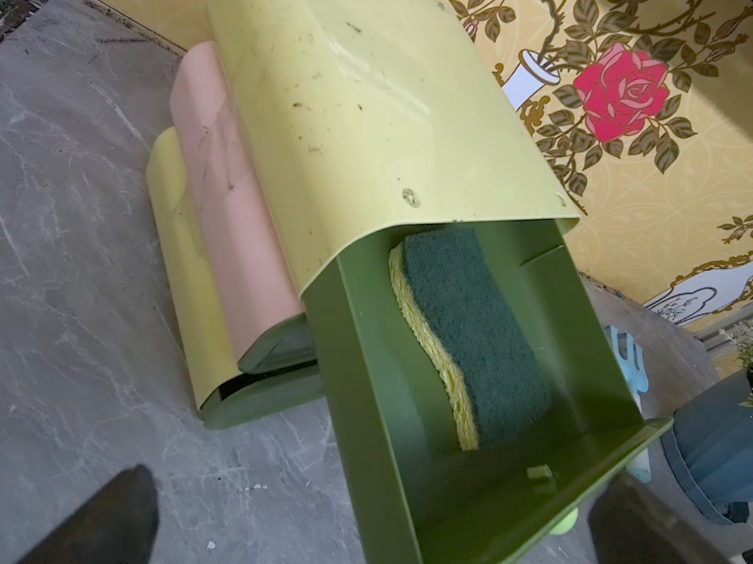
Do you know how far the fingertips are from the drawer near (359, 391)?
Roughly 4 inches.
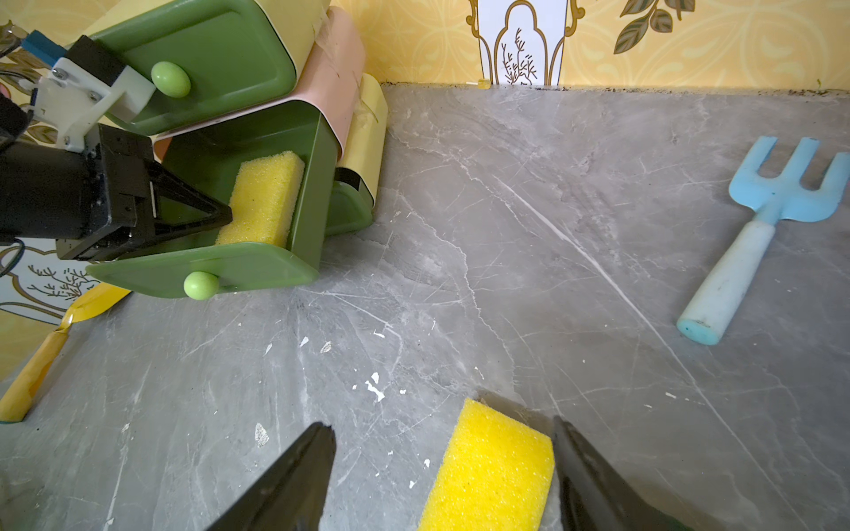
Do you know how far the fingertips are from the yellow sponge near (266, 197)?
Roughly 10 inches.
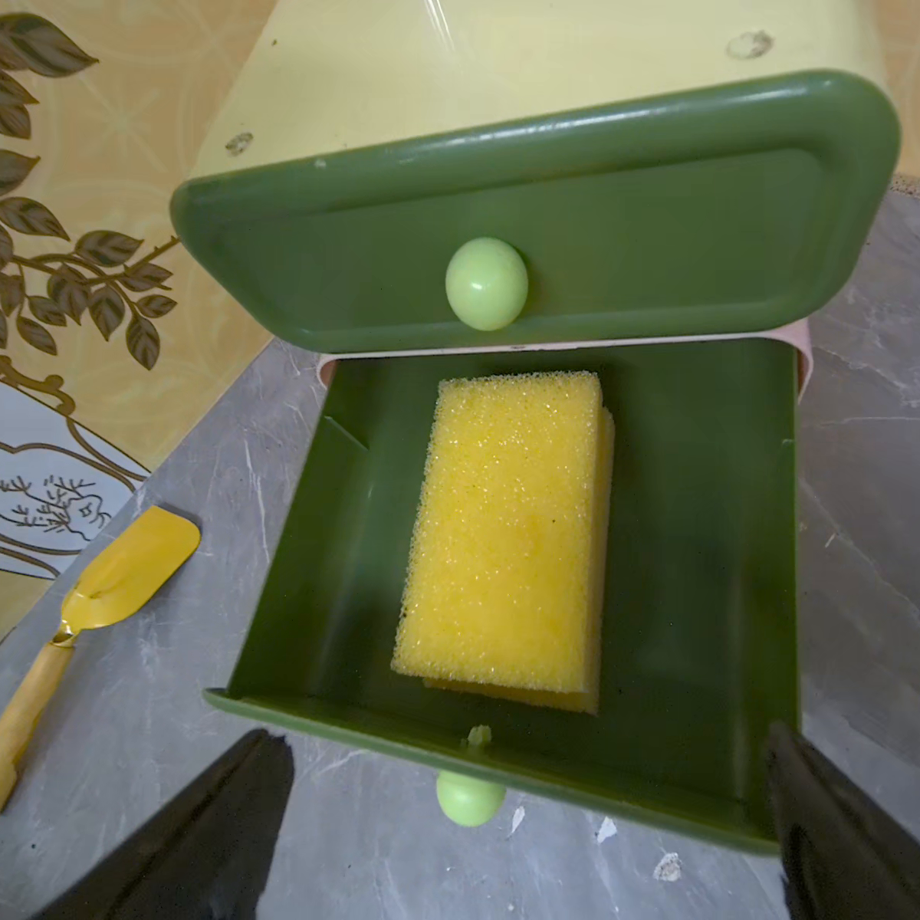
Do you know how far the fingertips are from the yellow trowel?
Roughly 15 inches.
